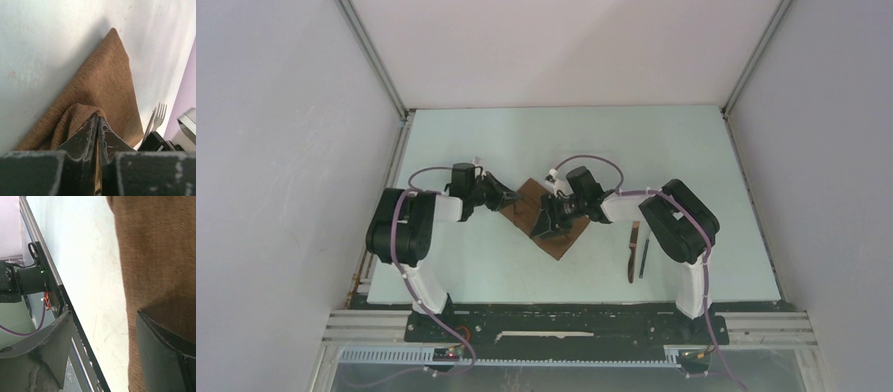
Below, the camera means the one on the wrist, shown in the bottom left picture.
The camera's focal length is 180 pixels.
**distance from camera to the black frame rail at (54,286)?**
Around 397 millimetres.

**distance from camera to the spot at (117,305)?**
Around 205 millimetres.

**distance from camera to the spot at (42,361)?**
Around 78 millimetres.

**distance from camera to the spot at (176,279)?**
Around 116 millimetres.

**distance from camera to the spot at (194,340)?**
Around 116 millimetres.

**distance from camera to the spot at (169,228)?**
Around 110 millimetres.

